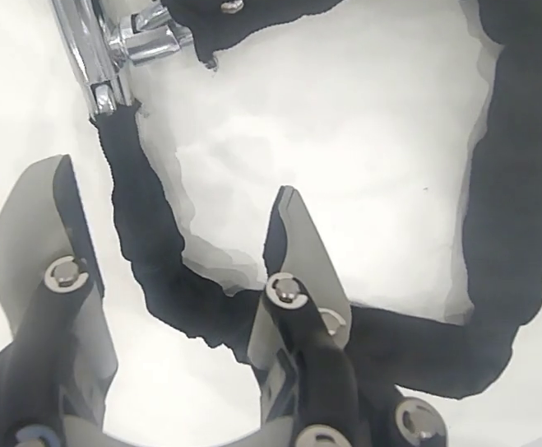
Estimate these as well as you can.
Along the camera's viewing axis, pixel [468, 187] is 179 millimetres out.
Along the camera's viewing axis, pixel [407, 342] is 211 millimetres out.
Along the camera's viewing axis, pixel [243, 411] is 280 millimetres out.
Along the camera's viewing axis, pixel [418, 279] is 209 millimetres out.
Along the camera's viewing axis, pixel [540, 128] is 147 millimetres out.
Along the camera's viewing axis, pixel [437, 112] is 159 millimetres out.
